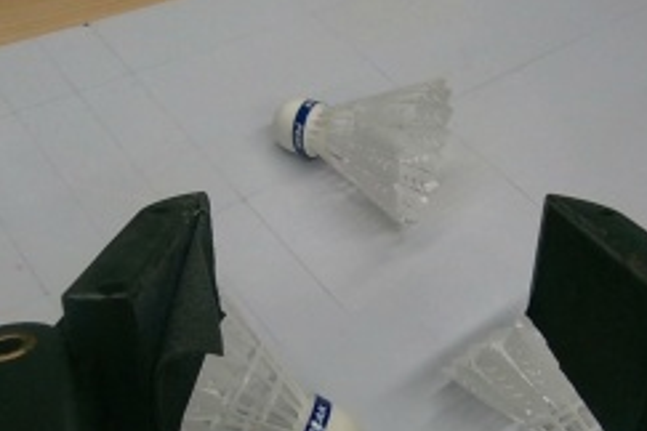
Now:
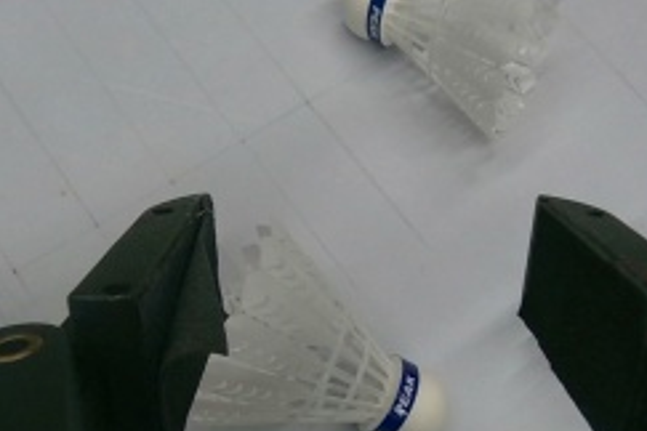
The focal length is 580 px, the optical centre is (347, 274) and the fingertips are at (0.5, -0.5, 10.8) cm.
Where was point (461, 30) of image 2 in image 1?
[370, 135]
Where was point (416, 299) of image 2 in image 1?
[335, 355]
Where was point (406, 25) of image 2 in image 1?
[325, 137]
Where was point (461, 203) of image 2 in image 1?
[376, 277]
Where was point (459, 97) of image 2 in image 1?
[373, 192]
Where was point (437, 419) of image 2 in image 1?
out of view
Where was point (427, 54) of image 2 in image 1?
[345, 161]
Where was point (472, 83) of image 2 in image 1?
[380, 175]
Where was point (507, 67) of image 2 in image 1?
[412, 171]
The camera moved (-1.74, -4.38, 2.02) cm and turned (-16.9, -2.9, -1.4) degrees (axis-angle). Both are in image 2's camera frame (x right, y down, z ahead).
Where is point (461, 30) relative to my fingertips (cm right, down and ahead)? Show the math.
Same point in image 1: (370, 135)
Lens distortion: small
Without the rotation = (370, 135) rotated by (16.9, 2.9, 1.4) degrees = (411, -66)
Disparity in y = -66 − 30 = -96 px
Pixels from centre = -66 − 274 = -340 px
Depth = (focal length × move down − pixels from centre × move ahead) ÷ disparity = (580 × (-4.38) − (-340) × 2.02) ÷ (-96) = (-2540.4 − (-686.8)) ÷ (-96) = -1853.6 ÷ (-96) = 19.3 cm
Right of the camera = (x − centre x) × depth ÷ focal length = (461 − 347) × 19.3 ÷ 580 = 3.8 cm
Down from the camera = (y − centre y) × depth ÷ focal length = (30 − 274) × 19.3 ÷ 580 = -8.1 cm
Offset = (right, down, depth) − fingertips = (3.8, -8.1, 19.3) − (0.5, -0.5, 10.8) = (3.3, -7.6, 8.5) cm
Between the fingers? no
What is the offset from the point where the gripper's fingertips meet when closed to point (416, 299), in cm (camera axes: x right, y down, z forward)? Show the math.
Same point in image 1: (335, 355)
Lens distortion: small
Without the rotation = (335, 355) rotated by (16.9, 2.9, 1.4) degrees = (365, 183)
Disparity in y = 183 − 299 = -116 px
Pixels from centre = 183 − 274 = -91 px
Depth = (focal length × move down − pixels from centre × move ahead) ÷ disparity = (580 × (-4.38) − (-91) × 2.02) ÷ (-116) = (-2540.4 − (-183.82)) ÷ (-116) = -2356.58 ÷ (-116) = 20.3 cm
Right of the camera = (x − centre x) × depth ÷ focal length = (416 − 347) × 20.3 ÷ 580 = 2.4 cm
Down from the camera = (y − centre y) × depth ÷ focal length = (299 − 274) × 20.3 ÷ 580 = 0.9 cm
Offset = (right, down, depth) − fingertips = (2.4, 0.9, 20.3) − (0.5, -0.5, 10.8) = (1.9, 1.4, 9.5) cm
Between the fingers? no
